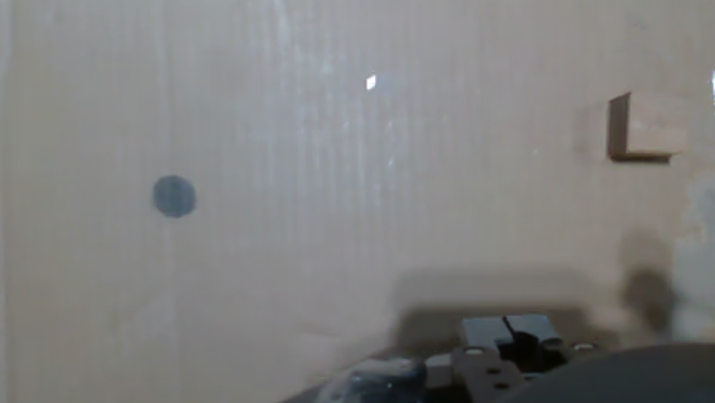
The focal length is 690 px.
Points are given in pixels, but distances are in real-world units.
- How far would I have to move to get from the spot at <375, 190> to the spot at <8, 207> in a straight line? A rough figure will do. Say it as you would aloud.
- eleven centimetres
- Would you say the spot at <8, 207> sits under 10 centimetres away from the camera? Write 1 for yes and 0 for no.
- 0
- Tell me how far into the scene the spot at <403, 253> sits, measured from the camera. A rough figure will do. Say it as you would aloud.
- twenty-two centimetres
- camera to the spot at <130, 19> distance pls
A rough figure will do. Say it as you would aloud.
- twenty-two centimetres
